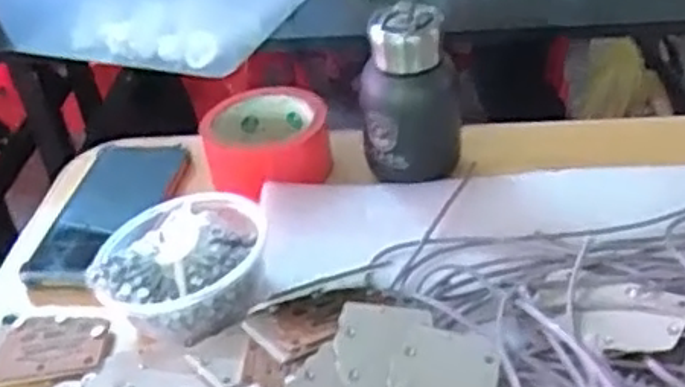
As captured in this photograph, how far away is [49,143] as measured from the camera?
101.8 centimetres

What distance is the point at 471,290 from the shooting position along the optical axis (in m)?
0.526

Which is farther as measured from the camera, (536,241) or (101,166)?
(101,166)

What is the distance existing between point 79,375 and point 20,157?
0.682 meters

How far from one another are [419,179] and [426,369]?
20.8 centimetres

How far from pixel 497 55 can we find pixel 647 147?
2.424 ft

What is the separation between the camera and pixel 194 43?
773mm

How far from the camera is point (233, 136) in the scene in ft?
2.305

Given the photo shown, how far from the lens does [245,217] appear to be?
54.7 cm

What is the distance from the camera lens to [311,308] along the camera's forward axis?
0.525 m

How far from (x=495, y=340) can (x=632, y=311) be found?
79 millimetres

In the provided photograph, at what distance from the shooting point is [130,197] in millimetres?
680

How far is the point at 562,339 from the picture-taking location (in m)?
0.482

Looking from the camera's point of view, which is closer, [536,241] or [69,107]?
[536,241]

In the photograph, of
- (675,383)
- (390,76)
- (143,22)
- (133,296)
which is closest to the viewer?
(675,383)

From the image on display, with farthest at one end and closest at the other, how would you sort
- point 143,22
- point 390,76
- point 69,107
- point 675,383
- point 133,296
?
point 69,107 > point 143,22 > point 390,76 > point 133,296 > point 675,383

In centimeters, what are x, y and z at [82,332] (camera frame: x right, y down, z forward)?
(-16.7, 8.9, 55.5)

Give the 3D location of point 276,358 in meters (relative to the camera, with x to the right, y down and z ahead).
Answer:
(-0.037, 0.092, 0.486)

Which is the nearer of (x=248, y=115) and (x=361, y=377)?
(x=361, y=377)

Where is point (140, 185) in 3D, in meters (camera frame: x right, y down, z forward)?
(-0.161, -0.007, 0.690)

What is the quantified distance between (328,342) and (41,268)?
0.243 meters

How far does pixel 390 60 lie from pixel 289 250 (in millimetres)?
151

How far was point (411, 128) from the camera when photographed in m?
0.626
